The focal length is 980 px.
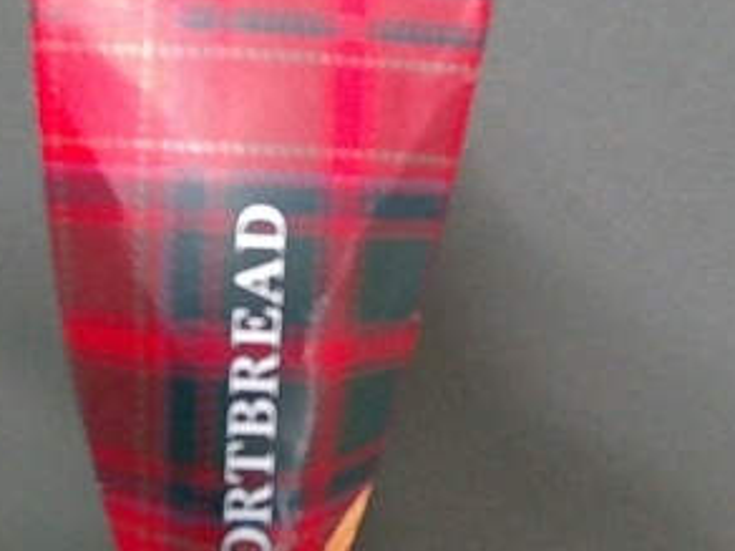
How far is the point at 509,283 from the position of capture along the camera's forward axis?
7.71 inches

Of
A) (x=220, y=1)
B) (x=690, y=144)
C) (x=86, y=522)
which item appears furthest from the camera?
(x=86, y=522)

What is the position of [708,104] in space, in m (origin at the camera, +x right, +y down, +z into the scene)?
(0.063, -0.032, 0.185)

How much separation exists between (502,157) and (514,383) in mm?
46

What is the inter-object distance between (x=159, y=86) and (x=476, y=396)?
13.9 cm

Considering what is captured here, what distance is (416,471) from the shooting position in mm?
207

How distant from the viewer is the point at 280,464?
3.23 inches

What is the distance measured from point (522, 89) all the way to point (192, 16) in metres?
0.121

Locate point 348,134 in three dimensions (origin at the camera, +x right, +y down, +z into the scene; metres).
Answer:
(-0.002, -0.011, 0.077)

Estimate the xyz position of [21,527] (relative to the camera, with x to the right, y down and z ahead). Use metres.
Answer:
(-0.079, 0.057, 0.216)

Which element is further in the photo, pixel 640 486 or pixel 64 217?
pixel 640 486

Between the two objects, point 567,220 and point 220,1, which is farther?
point 567,220

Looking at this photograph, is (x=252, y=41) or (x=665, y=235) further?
(x=665, y=235)

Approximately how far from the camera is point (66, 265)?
0.267 feet

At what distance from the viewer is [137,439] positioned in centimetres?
8.2

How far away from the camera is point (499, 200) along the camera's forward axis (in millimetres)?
192

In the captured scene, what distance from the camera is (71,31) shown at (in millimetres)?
75

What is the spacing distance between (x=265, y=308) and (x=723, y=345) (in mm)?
142

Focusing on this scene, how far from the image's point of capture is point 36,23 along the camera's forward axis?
0.252ft

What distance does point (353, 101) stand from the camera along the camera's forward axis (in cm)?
7.7

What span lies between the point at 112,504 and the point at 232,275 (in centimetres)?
2.5

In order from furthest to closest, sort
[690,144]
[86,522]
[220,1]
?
[86,522] → [690,144] → [220,1]
